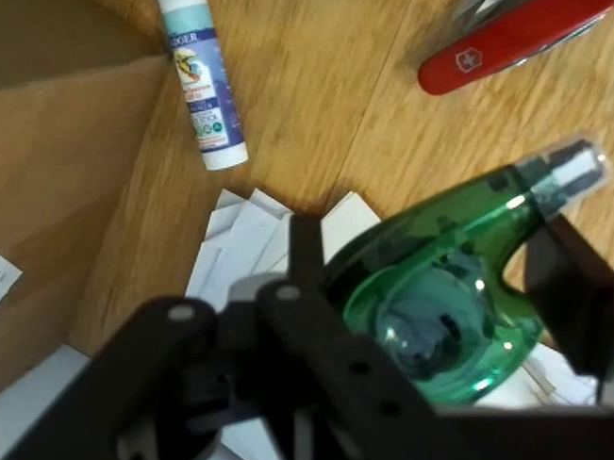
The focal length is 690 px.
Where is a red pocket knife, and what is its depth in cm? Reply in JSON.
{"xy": [562, 9], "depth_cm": 27.1}
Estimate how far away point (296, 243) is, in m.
0.145
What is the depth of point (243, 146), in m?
0.347
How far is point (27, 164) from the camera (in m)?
0.280
